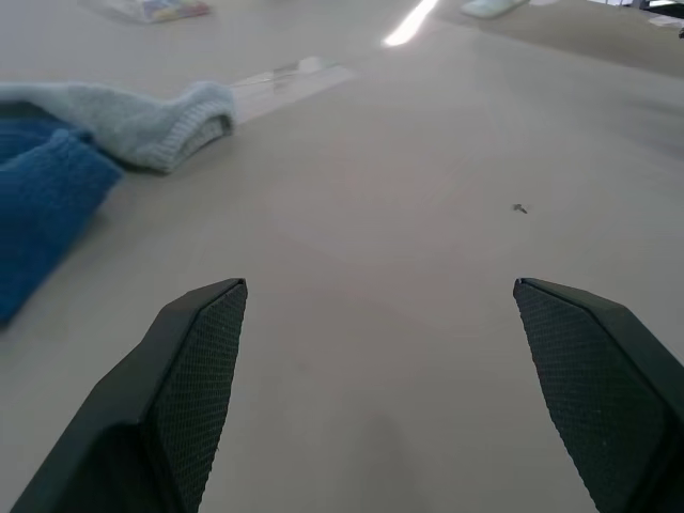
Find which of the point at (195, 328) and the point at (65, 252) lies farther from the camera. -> the point at (65, 252)
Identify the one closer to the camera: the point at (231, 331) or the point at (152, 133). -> the point at (231, 331)
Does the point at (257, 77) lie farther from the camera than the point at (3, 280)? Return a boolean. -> true
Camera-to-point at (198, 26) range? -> 428 mm
